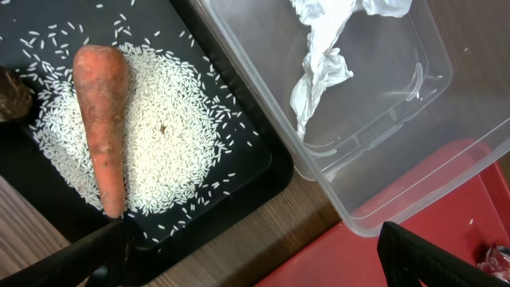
Starting at the middle of the photo, does the path to the carrot head away from or towards the right border?
A: away from
B: towards
A: away from

If the white tissue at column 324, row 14 got shoved toward the carrot, would it move to the right from the camera's view?
A: no
B: yes
A: no

